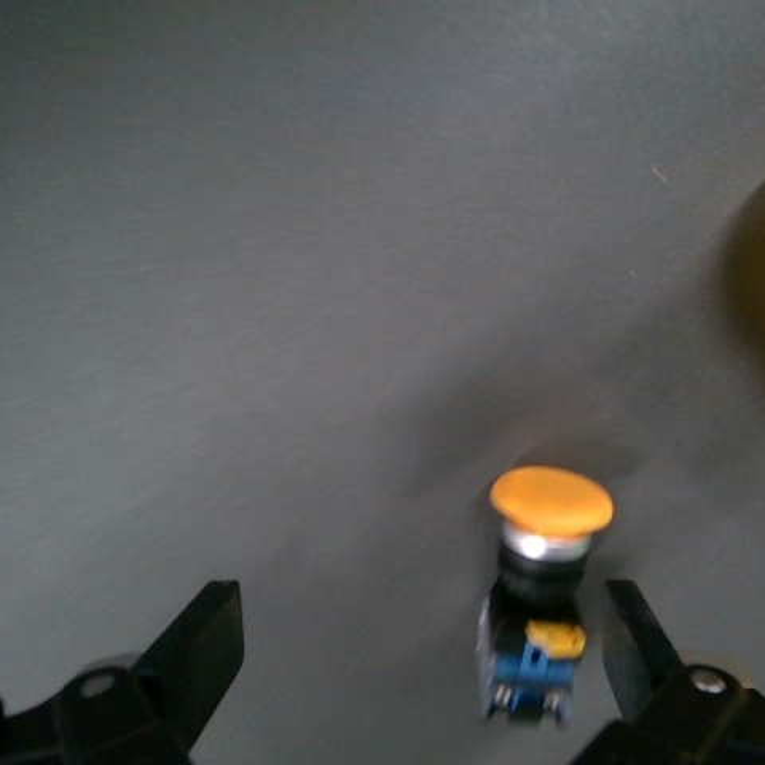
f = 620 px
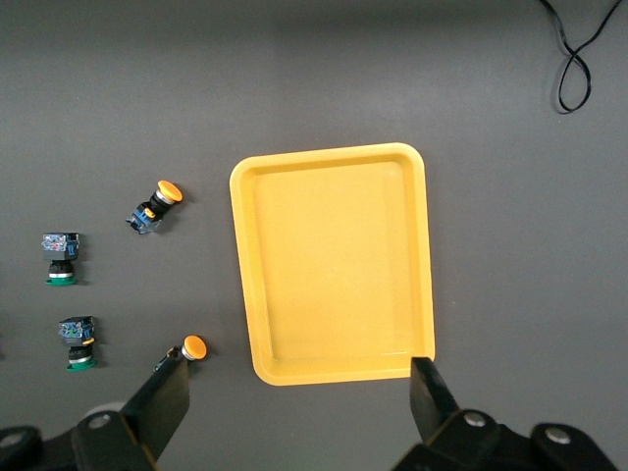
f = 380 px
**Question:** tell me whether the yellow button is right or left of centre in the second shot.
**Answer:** left

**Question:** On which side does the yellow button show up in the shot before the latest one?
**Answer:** right

